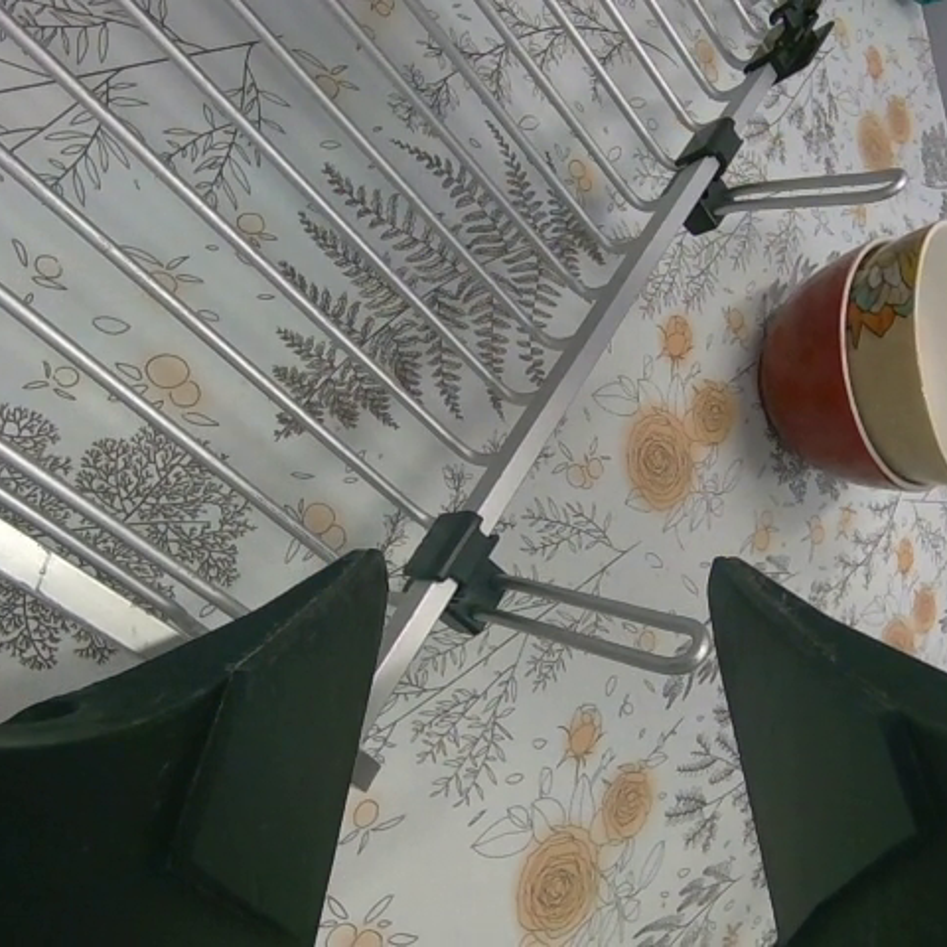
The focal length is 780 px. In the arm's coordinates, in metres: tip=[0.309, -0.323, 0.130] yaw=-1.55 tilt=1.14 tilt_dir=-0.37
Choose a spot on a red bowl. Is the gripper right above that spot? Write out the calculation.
Red bowl: at (815, 373)
Where the gripper would land: (426, 573)
Error right in the picture ~ 0.197 m
Error up in the picture ~ 0.085 m
Picture right, in the arm's axes = (cos(yaw), sin(yaw)) = (cos(-1.55), sin(-1.55)) = (0.021, -1.000)
Picture up, in the arm's axes = (-sin(yaw), cos(yaw)) = (1.000, 0.021)
Move = error right * picture right + error up * picture up = 0.197 * (0.021, -1.000) + 0.085 * (1.000, 0.021) = (0.089, -0.195) m
New position = tip + move = (0.309, -0.323) + (0.089, -0.195) = (0.398, -0.518) m
Distance to move = sqrt(0.089**2 + (-0.195)**2) = 0.214 m
Lined up (within 0.02 m)? 0.214 >= 0.02, so no
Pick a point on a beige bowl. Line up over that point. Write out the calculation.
Beige bowl: at (934, 356)
Where the gripper would land: (426, 573)
Error right in the picture ~ 0.224 m
Error up in the picture ~ 0.089 m
Picture right, in the arm's axes = (cos(yaw), sin(yaw)) = (cos(-1.55), sin(-1.55)) = (0.021, -1.000)
Picture up, in the arm's axes = (-sin(yaw), cos(yaw)) = (1.000, 0.021)
Move = error right * picture right + error up * picture up = 0.224 * (0.021, -1.000) + 0.089 * (1.000, 0.021) = (0.094, -0.222) m
New position = tip + move = (0.309, -0.323) + (0.094, -0.222) = (0.403, -0.545) m
Distance to move = sqrt(0.094**2 + (-0.222)**2) = 0.241 m
Already lined up (within 0.02 m)? 0.241 >= 0.02, so no
